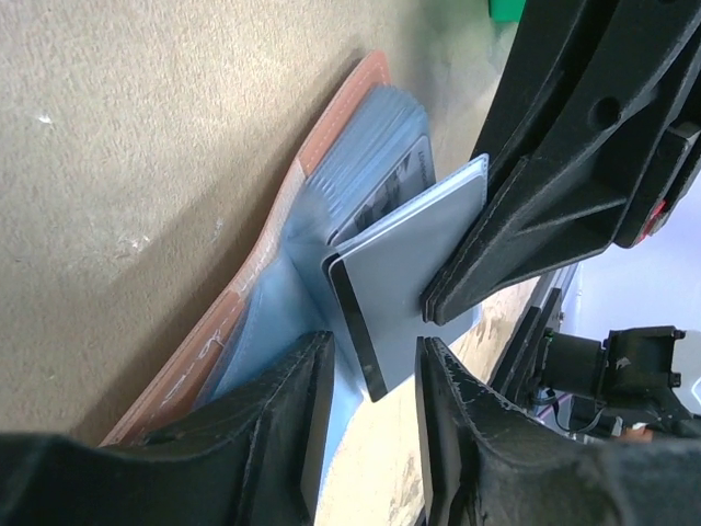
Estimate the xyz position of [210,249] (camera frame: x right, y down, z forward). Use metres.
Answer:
(-0.036, -0.004, 0.129)

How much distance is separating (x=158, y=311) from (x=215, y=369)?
0.022m

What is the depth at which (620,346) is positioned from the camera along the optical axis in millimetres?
445

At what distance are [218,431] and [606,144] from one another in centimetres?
14.9

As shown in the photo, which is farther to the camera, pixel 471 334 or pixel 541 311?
pixel 541 311

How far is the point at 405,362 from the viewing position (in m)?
0.172

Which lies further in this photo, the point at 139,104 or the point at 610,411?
the point at 610,411

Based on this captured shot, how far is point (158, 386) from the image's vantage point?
117 mm

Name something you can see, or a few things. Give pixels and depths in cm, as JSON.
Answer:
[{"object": "grey credit card", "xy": [410, 275], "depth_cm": 14.8}]

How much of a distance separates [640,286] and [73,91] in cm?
77.7

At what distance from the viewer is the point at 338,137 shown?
0.494 feet

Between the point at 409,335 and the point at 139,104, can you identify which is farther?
the point at 409,335

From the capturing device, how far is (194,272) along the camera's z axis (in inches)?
4.94

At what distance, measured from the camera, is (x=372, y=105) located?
0.155 m

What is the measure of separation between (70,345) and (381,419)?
0.158 metres

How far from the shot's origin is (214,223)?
0.128 metres

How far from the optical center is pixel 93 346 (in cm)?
10.7

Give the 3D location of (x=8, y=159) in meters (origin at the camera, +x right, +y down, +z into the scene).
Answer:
(-0.060, -0.018, 0.089)
